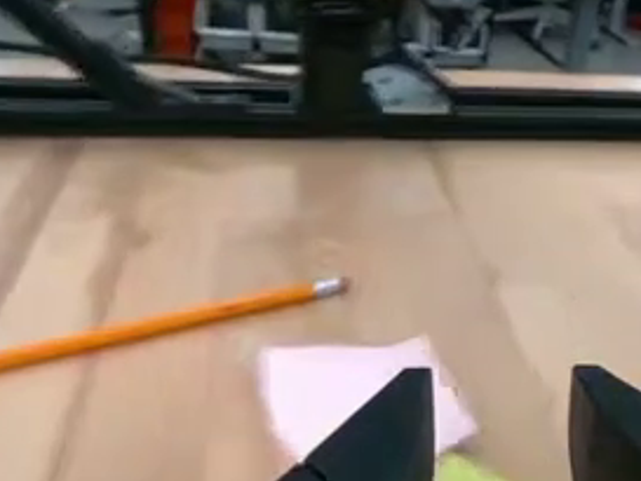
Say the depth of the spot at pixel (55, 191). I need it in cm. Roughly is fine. 48 cm
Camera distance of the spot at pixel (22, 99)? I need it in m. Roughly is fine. 0.57 m
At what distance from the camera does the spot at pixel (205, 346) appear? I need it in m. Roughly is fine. 0.34 m
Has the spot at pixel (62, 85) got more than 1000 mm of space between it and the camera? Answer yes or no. no
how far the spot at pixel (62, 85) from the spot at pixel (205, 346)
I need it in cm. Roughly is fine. 31 cm
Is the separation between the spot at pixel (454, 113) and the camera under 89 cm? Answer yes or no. yes
